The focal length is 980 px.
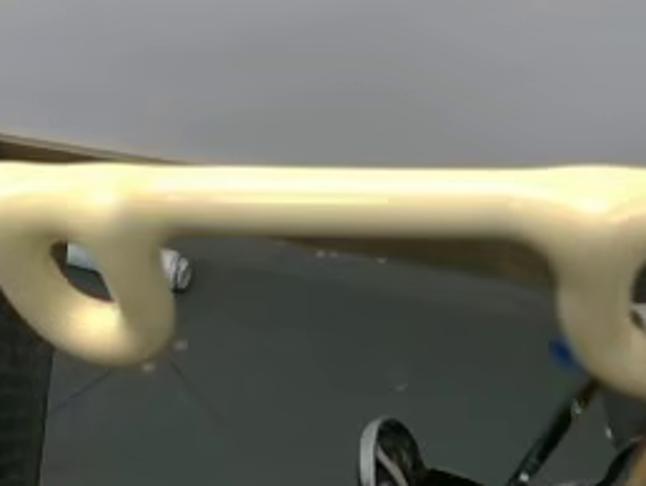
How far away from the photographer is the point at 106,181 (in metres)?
0.07

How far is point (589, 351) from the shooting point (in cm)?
7.5

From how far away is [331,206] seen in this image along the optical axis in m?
0.07

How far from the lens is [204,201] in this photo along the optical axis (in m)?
0.07

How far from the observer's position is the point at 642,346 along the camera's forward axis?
0.07 meters

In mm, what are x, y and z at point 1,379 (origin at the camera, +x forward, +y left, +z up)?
(80, 26, -11)

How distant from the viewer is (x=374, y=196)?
0.07 m

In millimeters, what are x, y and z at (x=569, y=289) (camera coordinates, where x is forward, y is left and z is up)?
(69, -17, -3)

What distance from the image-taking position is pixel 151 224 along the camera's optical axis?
66 mm

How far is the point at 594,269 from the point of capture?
0.07 metres

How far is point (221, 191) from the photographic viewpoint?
0.221 ft

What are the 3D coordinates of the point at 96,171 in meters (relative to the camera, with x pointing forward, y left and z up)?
(0.067, 0.016, 0.005)
